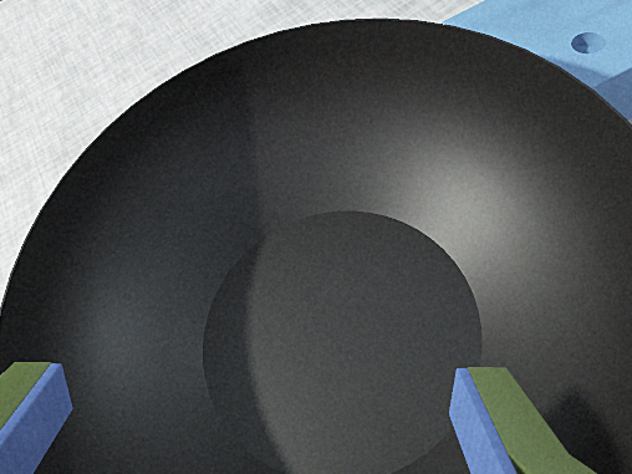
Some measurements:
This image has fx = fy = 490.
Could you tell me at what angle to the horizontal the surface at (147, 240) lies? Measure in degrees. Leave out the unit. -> 49
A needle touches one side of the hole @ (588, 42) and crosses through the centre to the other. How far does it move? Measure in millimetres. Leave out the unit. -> 14
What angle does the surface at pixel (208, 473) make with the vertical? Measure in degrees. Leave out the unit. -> 54
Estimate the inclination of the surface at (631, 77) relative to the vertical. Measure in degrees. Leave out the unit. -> 0
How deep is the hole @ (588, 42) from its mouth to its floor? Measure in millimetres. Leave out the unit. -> 8
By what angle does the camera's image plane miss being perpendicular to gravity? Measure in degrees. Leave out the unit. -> 32
